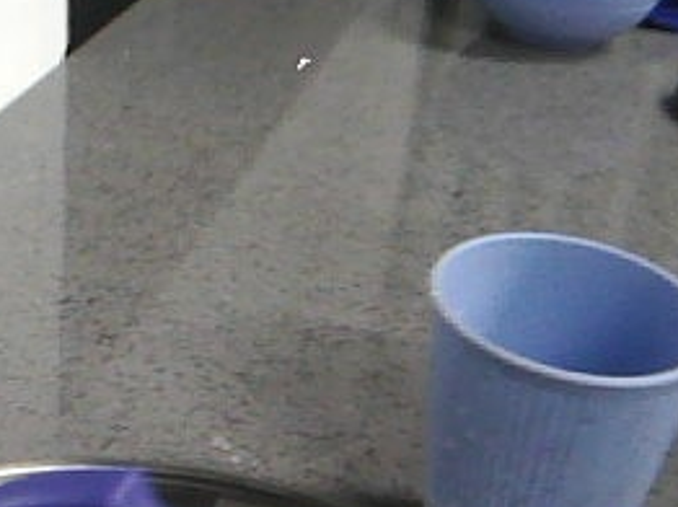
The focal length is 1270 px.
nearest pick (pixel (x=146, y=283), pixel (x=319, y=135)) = pixel (x=146, y=283)
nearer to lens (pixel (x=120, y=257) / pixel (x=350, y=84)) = pixel (x=120, y=257)
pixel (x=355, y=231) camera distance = 63 centimeters
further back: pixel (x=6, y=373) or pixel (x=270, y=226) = pixel (x=270, y=226)
